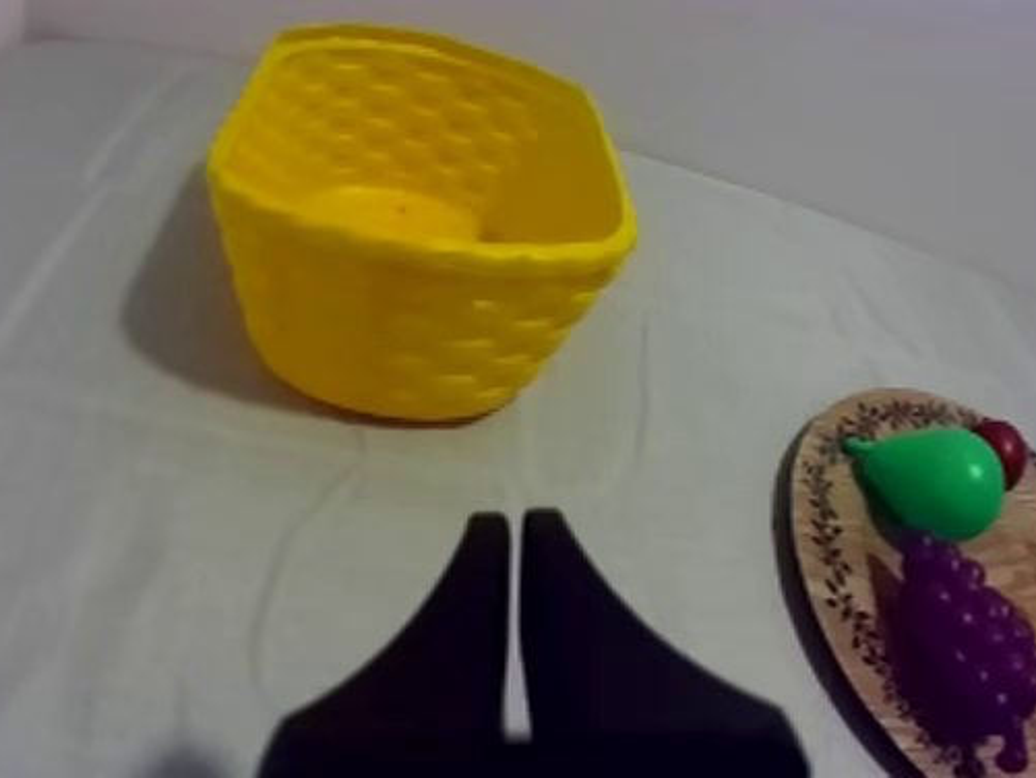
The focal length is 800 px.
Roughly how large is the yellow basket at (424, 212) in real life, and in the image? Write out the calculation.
Physical span ~ 17.5 cm
Edges: (209, 164), (600, 288)
Span in pixels = sqrt((600 - 209)**2 + (288 - 164)**2) = 410 px
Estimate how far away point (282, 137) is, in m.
0.428
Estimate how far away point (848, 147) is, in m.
0.672
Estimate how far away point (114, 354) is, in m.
0.365
